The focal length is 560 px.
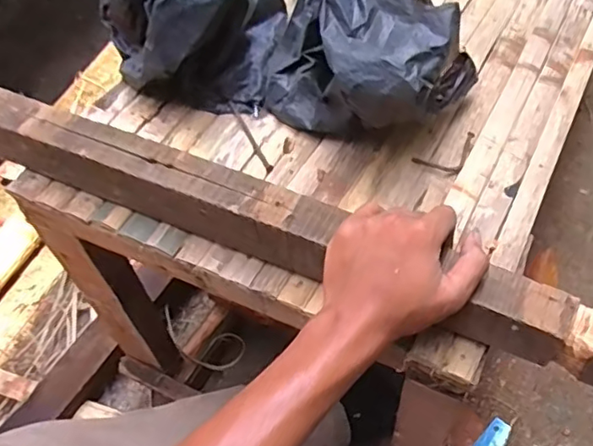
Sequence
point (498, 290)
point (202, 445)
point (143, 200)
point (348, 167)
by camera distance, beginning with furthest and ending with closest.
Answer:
point (348, 167) > point (143, 200) > point (498, 290) > point (202, 445)

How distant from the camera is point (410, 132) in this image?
0.585 metres

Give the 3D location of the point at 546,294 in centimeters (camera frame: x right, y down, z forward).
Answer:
(18.2, 5.2, 38.6)

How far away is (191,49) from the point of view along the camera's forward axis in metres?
0.558

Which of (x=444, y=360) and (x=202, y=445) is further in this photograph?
(x=444, y=360)

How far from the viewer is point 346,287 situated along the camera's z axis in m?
0.389

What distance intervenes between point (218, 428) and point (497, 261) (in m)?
0.278

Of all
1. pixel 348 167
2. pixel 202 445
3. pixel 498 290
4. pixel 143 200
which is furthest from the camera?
pixel 348 167

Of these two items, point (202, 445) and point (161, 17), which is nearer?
point (202, 445)

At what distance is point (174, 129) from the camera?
1.988 feet

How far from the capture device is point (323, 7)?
0.499 m

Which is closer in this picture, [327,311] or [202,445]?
[202,445]

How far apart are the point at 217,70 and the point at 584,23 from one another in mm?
444

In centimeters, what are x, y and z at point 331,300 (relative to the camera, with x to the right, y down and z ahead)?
(2.7, 5.6, 39.5)

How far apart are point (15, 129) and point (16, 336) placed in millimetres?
575

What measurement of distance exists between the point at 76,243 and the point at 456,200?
0.377m

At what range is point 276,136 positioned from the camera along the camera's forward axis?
59.2 cm

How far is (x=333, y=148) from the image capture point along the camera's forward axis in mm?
578

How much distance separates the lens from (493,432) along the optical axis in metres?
0.752

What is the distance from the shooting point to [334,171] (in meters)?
0.559

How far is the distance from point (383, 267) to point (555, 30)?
1.527ft

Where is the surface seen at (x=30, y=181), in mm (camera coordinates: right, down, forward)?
(-241, -35, 565)

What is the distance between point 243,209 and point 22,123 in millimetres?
215
